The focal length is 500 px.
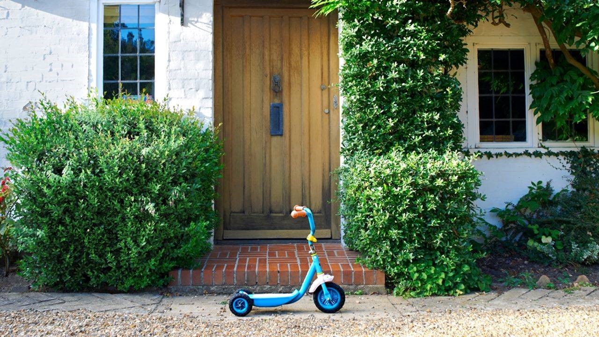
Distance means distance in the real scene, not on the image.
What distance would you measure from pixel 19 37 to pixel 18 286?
2400mm

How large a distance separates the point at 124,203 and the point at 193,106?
1192 mm

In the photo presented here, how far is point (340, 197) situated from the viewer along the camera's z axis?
4461 mm

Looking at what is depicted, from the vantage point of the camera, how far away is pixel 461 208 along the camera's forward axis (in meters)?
3.95

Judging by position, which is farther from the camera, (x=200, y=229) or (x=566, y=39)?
(x=566, y=39)

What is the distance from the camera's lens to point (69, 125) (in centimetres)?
406

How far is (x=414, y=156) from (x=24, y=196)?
306cm

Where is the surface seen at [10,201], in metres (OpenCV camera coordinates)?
(-2.43, 0.28, 4.20)

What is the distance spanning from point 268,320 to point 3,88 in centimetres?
352

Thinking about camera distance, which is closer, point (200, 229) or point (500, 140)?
point (200, 229)

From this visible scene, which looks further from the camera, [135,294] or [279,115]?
[279,115]

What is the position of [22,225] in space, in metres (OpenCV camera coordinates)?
(-2.12, 0.44, 3.82)

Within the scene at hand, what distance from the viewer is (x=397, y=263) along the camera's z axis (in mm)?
3908

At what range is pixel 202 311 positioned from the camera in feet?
11.5

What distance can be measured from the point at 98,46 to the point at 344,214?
292 cm

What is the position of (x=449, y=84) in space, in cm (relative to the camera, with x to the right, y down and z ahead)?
(136, -77, 454)

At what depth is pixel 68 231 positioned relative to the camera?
12.4 feet

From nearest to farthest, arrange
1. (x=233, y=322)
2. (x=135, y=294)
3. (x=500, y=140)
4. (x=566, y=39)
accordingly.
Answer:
(x=233, y=322), (x=135, y=294), (x=566, y=39), (x=500, y=140)

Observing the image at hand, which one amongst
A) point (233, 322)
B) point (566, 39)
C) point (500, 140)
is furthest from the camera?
point (500, 140)

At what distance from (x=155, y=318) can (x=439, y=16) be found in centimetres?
354

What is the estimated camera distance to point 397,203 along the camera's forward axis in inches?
153

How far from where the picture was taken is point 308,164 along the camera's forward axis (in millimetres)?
5117

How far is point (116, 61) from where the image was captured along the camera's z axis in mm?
5004
